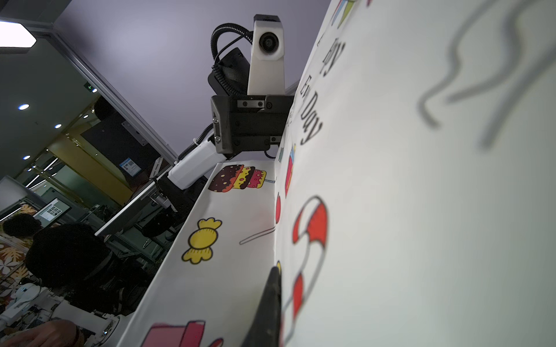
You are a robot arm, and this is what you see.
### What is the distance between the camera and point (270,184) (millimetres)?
~169 mm

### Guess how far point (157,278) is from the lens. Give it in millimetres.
~103 mm

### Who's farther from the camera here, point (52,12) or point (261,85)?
Point (52,12)

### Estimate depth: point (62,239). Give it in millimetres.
~1936 mm

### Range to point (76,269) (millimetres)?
~1947 mm

